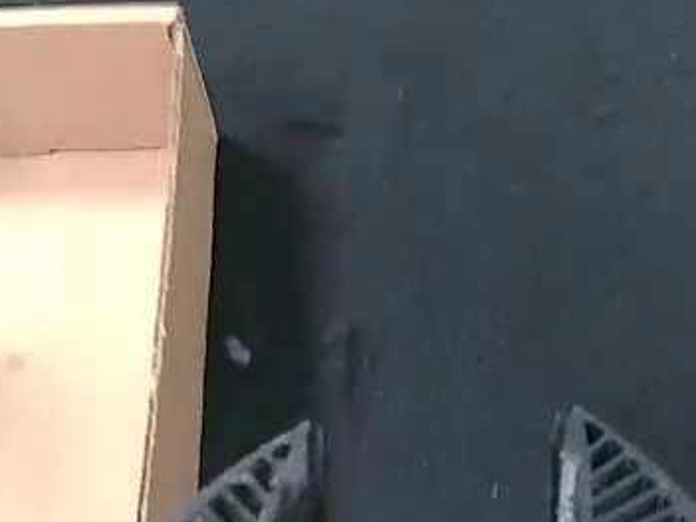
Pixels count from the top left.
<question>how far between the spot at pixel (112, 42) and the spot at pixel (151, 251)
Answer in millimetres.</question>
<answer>around 56 mm</answer>
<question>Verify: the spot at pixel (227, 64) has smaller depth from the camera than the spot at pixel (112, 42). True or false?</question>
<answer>false</answer>
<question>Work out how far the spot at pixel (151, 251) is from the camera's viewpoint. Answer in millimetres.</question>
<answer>around 256 mm</answer>
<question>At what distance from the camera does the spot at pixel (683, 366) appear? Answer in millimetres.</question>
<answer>around 227 mm</answer>
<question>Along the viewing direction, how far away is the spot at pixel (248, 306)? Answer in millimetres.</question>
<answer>around 247 mm</answer>
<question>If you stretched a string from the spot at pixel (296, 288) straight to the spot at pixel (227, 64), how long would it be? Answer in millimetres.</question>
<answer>around 83 mm</answer>
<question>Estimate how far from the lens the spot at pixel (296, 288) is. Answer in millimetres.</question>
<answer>around 248 mm</answer>
